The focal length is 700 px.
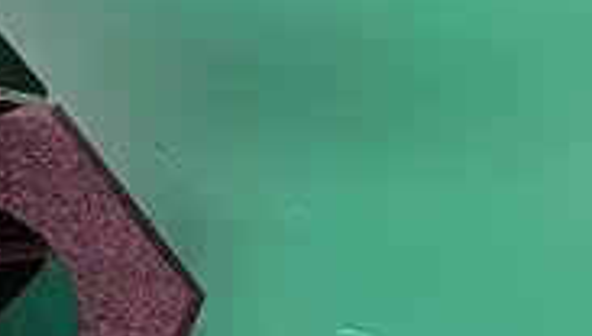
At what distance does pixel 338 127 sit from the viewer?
244 mm

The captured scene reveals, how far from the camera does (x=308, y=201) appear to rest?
230 millimetres

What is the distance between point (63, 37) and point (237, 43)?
0.187ft

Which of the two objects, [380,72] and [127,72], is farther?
[380,72]

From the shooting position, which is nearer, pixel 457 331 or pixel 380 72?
pixel 457 331

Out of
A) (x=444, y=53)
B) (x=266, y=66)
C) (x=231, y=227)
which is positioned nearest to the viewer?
(x=231, y=227)

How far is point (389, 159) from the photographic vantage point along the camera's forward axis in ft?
0.808

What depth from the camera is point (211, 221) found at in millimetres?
217

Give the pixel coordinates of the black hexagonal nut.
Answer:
[131, 315]

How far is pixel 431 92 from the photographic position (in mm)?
264

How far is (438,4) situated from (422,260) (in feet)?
0.356

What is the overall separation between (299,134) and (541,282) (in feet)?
0.338

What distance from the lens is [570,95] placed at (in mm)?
288

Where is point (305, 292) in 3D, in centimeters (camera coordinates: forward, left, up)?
(21.8, -0.3, -3.9)

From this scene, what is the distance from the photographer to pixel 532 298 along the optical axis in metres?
0.245

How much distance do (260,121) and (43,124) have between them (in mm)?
104

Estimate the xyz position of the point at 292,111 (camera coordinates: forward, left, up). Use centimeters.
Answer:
(24.1, 0.1, 1.9)

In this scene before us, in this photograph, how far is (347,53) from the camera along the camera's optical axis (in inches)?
10.12
